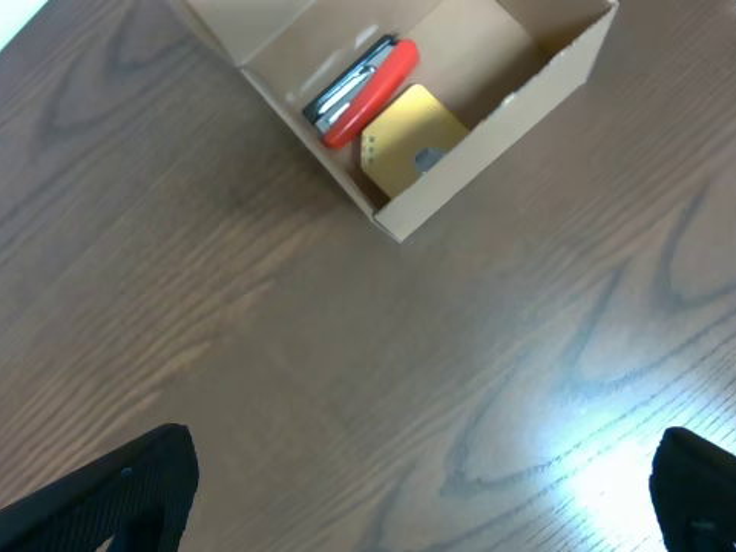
Is the box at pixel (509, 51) within 2 inches of the gripper's line of approach? Answer: no
The gripper tips — how far from the yellow notepad? Answer: 13.0 inches
Report the distance the box lies ahead of the fingertips along the gripper's heading. Answer: 14.3 inches
